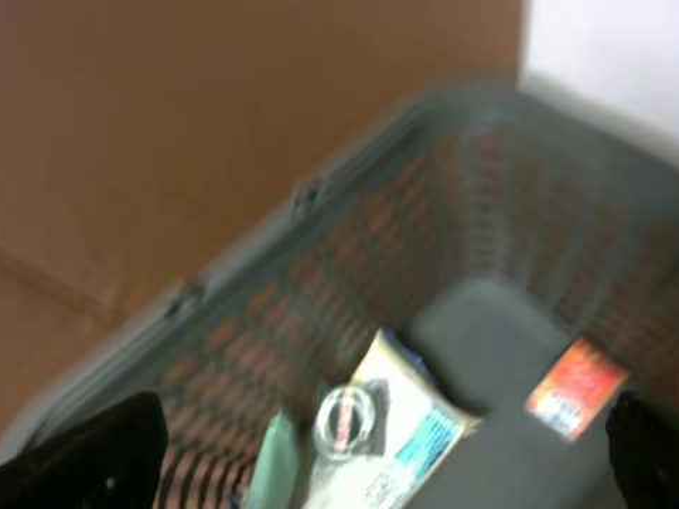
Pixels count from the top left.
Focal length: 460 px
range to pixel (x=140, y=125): 360 mm
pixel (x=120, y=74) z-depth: 335 mm
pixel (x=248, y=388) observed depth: 387 mm
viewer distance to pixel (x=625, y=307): 344 mm
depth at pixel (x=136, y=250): 419 mm
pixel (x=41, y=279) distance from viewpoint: 385 mm
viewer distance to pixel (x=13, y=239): 354 mm
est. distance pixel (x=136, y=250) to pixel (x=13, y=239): 88 mm
